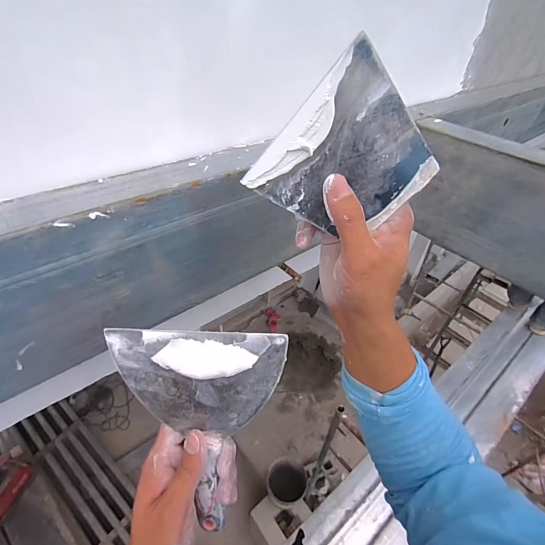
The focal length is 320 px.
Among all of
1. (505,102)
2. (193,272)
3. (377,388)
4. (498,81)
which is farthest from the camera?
(498,81)

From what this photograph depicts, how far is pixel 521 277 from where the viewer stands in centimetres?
41.1

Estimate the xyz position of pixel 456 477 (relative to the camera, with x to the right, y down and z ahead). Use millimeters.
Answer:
(175, 195, 301)

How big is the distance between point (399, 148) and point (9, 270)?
0.907 ft

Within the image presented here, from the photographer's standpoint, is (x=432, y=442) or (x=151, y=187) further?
(x=432, y=442)

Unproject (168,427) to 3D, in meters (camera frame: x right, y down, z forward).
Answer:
(-0.091, 0.135, 0.276)

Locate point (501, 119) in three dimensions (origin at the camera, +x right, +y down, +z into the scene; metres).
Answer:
(0.475, -0.317, 0.655)

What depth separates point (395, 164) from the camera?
21.4 centimetres

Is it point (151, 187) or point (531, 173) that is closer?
point (151, 187)

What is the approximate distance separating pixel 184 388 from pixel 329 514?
137.9cm

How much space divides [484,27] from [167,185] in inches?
24.96

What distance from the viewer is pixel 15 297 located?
0.23m

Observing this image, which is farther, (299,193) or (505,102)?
(505,102)

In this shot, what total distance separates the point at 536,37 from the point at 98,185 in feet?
3.18

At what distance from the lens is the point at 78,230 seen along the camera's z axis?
9.13 inches

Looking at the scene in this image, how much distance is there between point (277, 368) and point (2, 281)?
0.672 feet

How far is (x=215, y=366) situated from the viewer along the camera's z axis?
0.24m

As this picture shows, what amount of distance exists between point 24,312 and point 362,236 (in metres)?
0.26

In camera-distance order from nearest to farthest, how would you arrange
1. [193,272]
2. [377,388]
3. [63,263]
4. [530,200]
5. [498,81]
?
[63,263] → [377,388] → [193,272] → [530,200] → [498,81]

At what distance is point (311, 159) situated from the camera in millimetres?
213

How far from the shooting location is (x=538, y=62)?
30.57 inches

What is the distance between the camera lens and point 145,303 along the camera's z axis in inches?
12.25

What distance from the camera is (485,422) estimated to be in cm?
162.4
